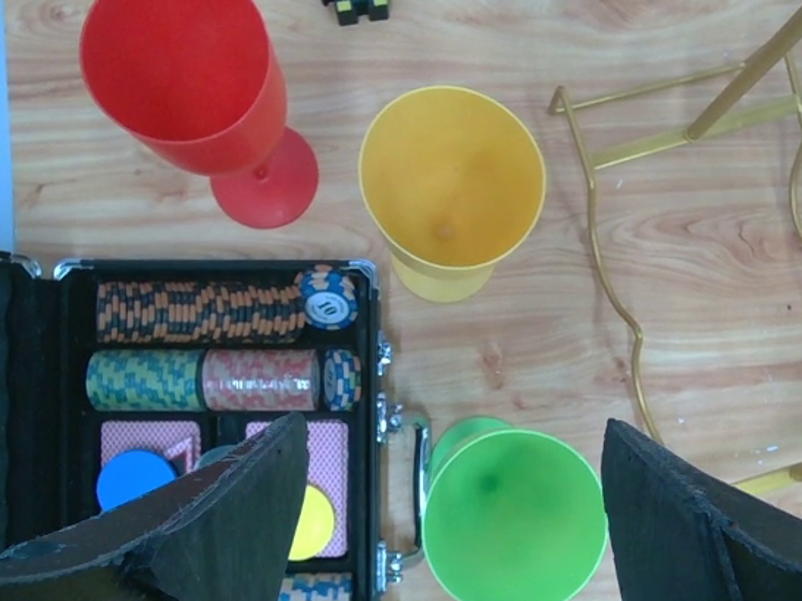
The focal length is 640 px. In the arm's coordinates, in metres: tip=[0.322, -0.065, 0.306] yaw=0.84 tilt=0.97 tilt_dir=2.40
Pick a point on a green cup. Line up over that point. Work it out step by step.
Green cup: at (513, 520)
Where the gripper would land: (440, 415)
Error right in the picture ≈ 0.039 m
Error up in the picture ≈ -0.056 m
Picture right, in the arm's axes = (cos(yaw), sin(yaw)) = (cos(0.84), sin(0.84)) = (0.667, 0.745)
Picture up, in the arm's axes = (-sin(yaw), cos(yaw)) = (-0.745, 0.667)
Move = error right × picture right + error up × picture up = 0.039 × (0.667, 0.745) + (-0.056) × (-0.745, 0.667) = (0.068, -0.008) m
Target = tip + move = (0.322, -0.065) + (0.068, -0.008) = (0.390, -0.073) m
Distance to move = √(0.068² + (-0.008)²) = 0.068 m
Lined up already (within 0.02 m)? 0.068 ≥ 0.02, so no
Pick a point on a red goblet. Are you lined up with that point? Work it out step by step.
Red goblet: at (184, 81)
Where the gripper would land: (440, 415)
Error right in the picture ≈ -0.140 m
Error up in the picture ≈ 0.175 m
Picture right, in the arm's axes = (cos(yaw), sin(yaw)) = (cos(0.84), sin(0.84)) = (0.667, 0.745)
Picture up, in the arm's axes = (-sin(yaw), cos(yaw)) = (-0.745, 0.667)
Move = error right × picture right + error up × picture up = -0.140 × (0.667, 0.745) + 0.175 × (-0.745, 0.667) = (-0.224, 0.012) m
Target = tip + move = (0.322, -0.065) + (-0.224, 0.012) = (0.098, -0.053) m
Distance to move = √((-0.224)² + 0.012²) = 0.224 m
Lined up (within 0.02 m)? 0.224 ≥ 0.02, so no
